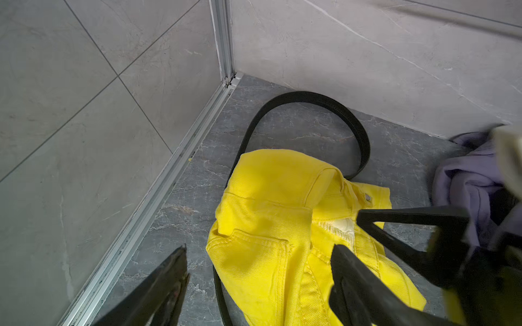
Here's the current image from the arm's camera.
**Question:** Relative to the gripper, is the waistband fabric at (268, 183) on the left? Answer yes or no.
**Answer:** no

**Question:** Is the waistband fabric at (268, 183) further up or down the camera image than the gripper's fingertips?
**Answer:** The waistband fabric at (268, 183) is further up in the camera image.

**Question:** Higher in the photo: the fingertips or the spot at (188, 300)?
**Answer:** In the photo, the fingertips appear higher than the spot at (188, 300).

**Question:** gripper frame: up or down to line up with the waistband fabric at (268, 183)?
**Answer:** You'd move down.

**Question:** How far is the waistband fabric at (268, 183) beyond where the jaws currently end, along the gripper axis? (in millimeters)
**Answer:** The waistband fabric at (268, 183): 167 mm.

